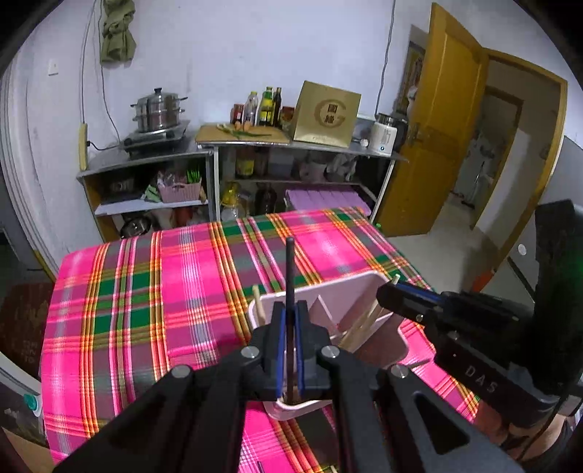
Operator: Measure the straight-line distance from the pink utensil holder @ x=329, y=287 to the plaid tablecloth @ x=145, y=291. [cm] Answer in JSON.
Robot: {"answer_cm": 30}
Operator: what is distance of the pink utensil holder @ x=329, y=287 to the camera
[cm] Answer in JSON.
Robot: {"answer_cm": 22}
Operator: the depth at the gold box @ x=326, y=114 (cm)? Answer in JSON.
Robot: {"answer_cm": 92}
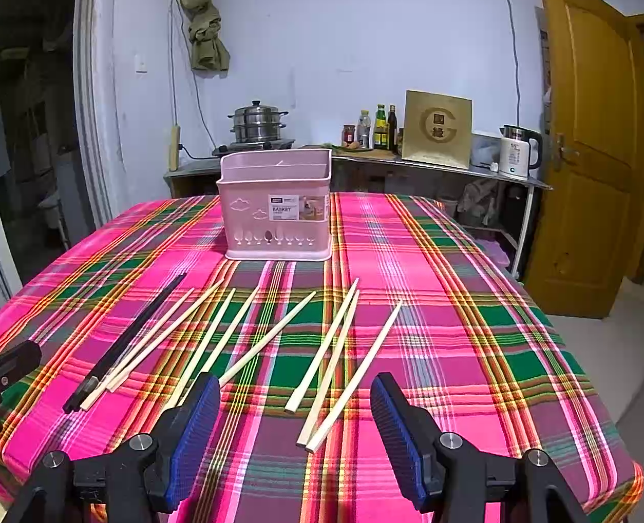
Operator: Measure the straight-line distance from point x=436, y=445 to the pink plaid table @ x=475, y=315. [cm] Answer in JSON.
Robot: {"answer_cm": 27}
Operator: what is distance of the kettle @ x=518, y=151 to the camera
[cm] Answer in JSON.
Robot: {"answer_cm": 112}
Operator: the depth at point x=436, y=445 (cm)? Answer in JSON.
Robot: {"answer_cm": 7}
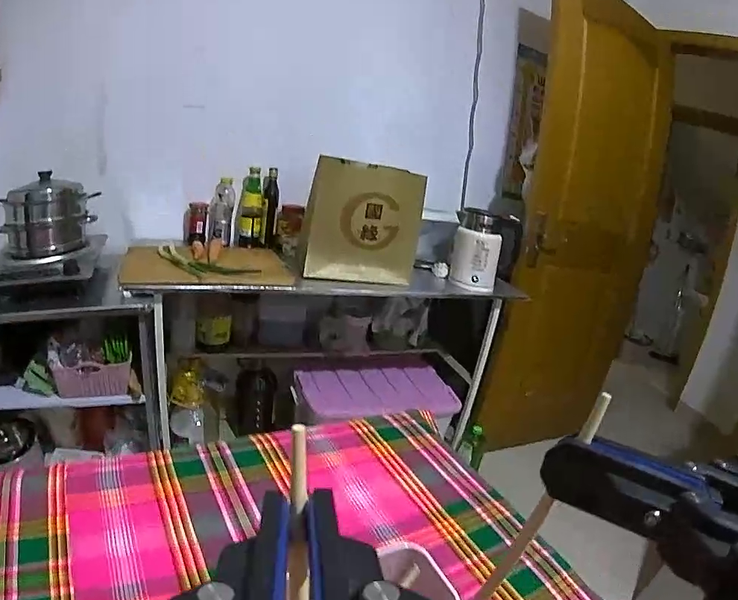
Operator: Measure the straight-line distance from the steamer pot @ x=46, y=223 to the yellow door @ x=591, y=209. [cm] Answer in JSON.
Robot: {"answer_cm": 176}
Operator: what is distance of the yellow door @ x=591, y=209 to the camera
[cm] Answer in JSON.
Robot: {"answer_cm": 157}
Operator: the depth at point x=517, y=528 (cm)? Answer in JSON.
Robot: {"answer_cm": 48}
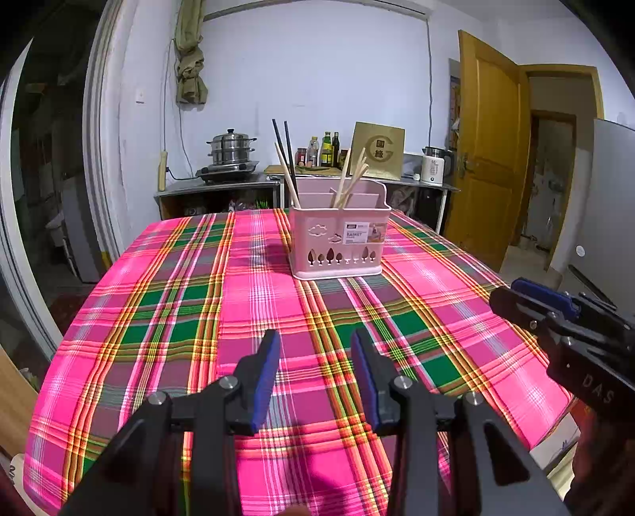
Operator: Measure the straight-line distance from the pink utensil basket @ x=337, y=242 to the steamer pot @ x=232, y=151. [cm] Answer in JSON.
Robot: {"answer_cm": 122}
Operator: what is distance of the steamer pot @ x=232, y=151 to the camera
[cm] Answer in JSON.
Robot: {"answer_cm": 124}
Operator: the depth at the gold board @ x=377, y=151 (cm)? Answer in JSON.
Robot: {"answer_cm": 119}
